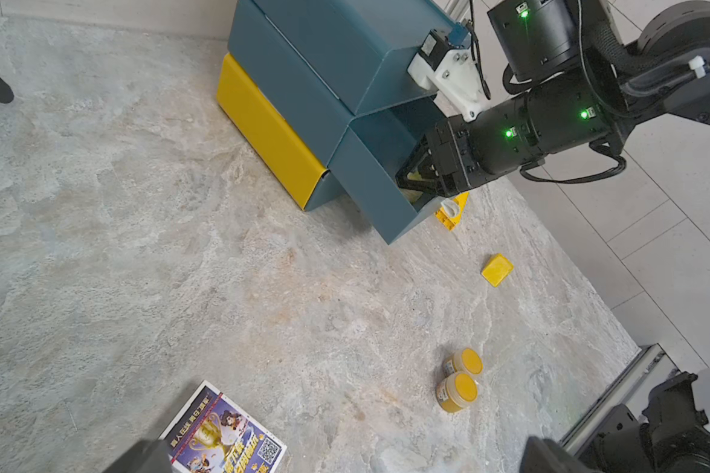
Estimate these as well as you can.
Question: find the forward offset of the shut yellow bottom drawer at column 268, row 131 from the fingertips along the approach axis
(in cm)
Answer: around 41.0 cm

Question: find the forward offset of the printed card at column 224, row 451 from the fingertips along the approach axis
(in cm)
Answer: around 14.2 cm

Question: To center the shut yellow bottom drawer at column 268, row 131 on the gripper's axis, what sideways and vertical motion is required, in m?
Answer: 0.100 m left; 0.048 m down

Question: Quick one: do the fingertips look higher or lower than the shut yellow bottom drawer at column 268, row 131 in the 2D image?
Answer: lower

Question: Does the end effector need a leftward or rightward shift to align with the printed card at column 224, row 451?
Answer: left

